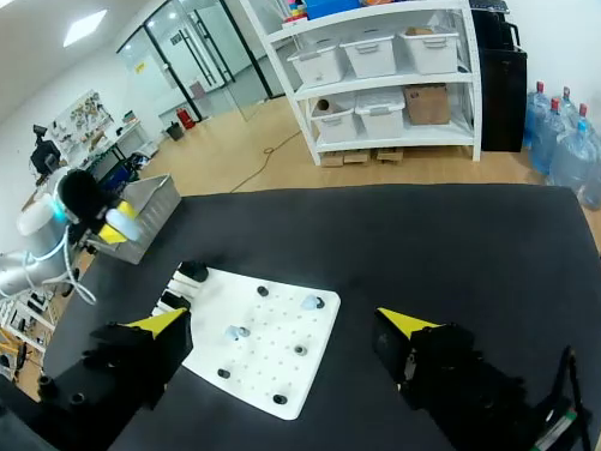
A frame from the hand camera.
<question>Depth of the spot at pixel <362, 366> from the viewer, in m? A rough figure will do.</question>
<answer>0.2</answer>
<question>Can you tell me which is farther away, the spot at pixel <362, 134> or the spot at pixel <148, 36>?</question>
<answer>spot at pixel <148, 36></answer>
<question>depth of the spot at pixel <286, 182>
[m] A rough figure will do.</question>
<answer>1.8</answer>
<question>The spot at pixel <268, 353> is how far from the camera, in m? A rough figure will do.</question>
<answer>0.3</answer>
